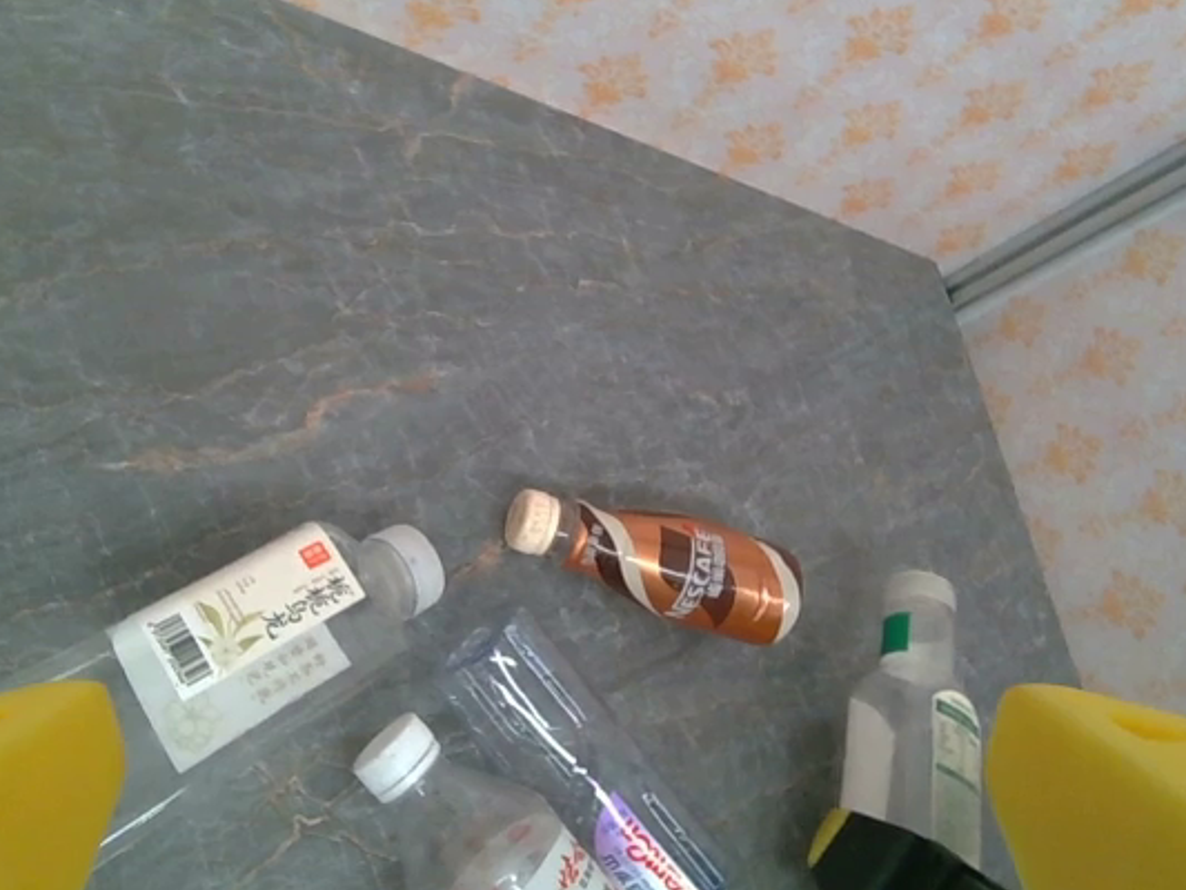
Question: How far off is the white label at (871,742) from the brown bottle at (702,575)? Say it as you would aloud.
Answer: thirteen centimetres

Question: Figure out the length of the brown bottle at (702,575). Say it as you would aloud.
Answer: seventeen centimetres

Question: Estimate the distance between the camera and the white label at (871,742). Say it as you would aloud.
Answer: forty-seven centimetres

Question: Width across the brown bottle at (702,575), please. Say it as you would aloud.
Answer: five centimetres

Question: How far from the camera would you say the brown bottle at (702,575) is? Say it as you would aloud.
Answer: forty-five centimetres

